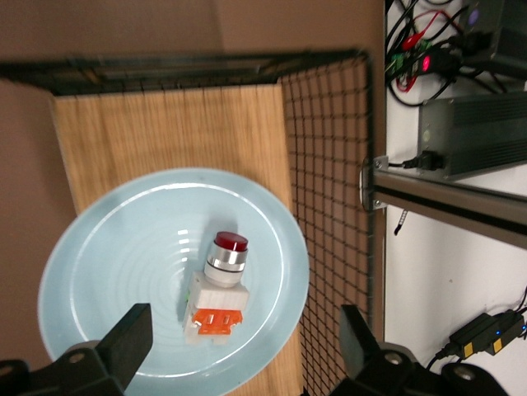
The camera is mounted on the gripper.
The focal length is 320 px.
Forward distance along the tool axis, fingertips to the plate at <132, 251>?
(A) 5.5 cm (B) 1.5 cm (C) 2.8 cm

A

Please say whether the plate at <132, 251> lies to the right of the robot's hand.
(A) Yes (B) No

B

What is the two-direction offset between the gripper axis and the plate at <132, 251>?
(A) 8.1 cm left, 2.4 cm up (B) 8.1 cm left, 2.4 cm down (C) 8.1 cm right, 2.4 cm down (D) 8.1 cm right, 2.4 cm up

A

